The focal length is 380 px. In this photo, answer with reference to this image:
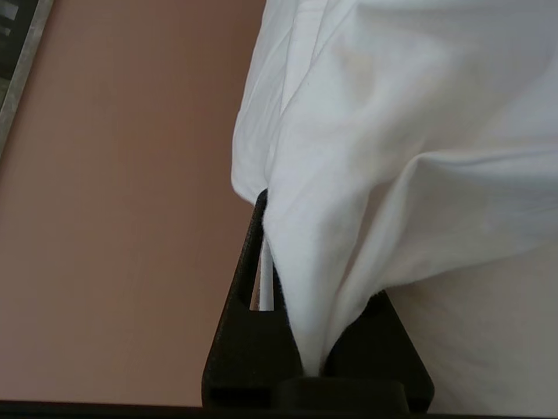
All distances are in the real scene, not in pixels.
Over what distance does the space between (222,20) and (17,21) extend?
817 mm

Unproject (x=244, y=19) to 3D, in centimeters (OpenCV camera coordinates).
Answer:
(-15.6, -85.9, 170.6)

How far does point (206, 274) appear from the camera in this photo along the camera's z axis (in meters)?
1.496

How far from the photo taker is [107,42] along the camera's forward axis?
1447 mm

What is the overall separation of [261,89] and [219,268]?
102.2cm

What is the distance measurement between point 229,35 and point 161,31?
29.9cm

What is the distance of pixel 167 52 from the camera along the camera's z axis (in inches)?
60.39

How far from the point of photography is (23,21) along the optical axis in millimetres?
1433

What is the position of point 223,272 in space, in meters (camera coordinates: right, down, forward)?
(-0.228, 0.257, 1.530)

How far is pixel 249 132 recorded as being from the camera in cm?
64.3

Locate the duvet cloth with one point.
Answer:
(411, 117)

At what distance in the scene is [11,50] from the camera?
142.0 centimetres

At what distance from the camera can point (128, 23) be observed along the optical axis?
1485mm

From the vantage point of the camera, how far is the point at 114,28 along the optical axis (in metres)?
1.463
